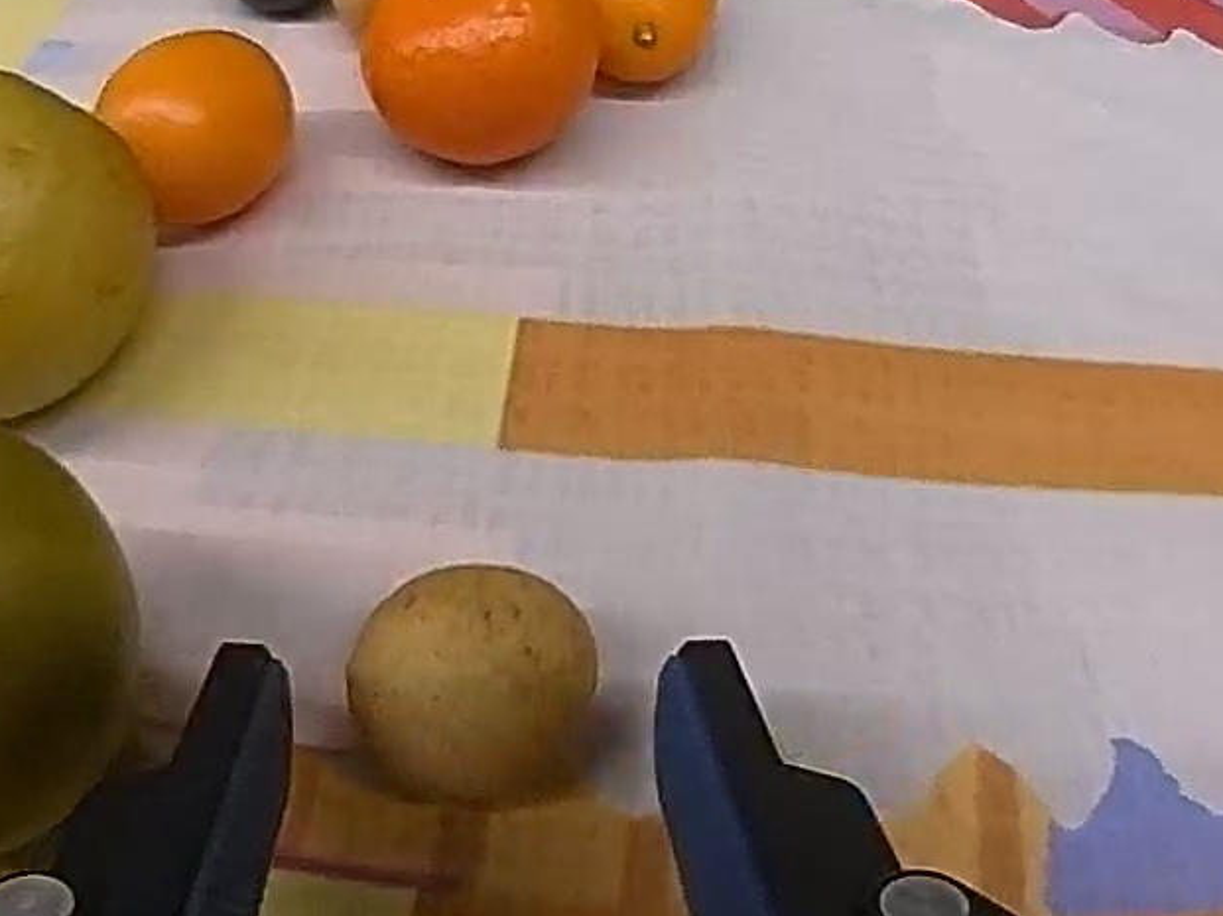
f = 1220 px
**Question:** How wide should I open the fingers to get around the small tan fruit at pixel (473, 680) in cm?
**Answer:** 2.7

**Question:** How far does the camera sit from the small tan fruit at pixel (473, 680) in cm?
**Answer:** 12.1

